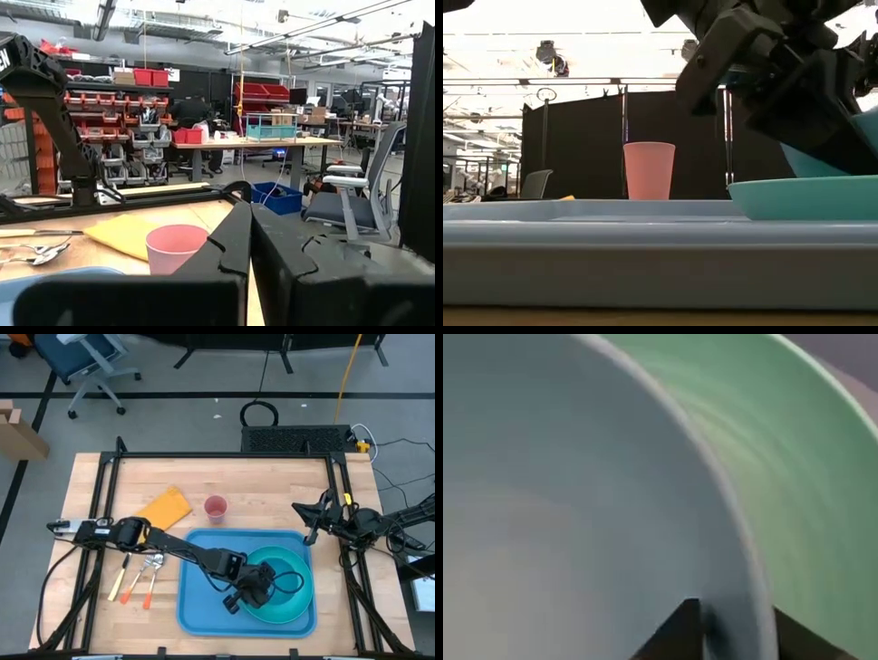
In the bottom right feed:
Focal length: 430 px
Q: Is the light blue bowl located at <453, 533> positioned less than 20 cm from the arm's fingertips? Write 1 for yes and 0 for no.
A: 1
